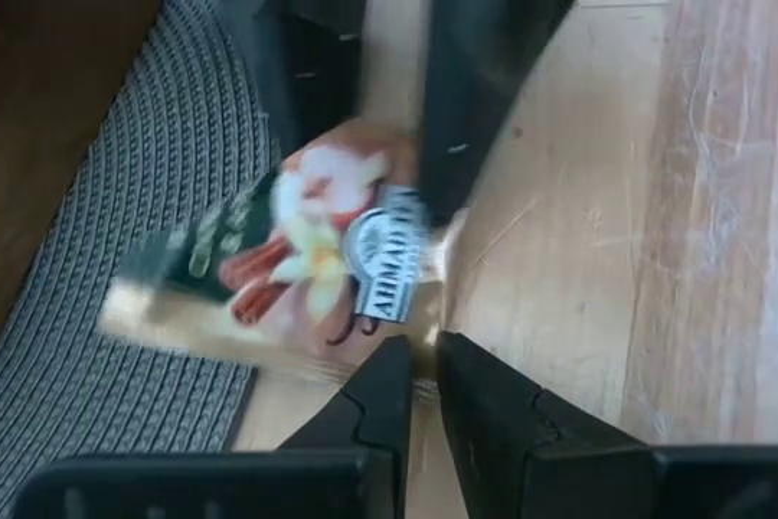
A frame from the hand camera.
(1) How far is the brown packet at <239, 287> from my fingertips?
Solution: 4.4 cm.
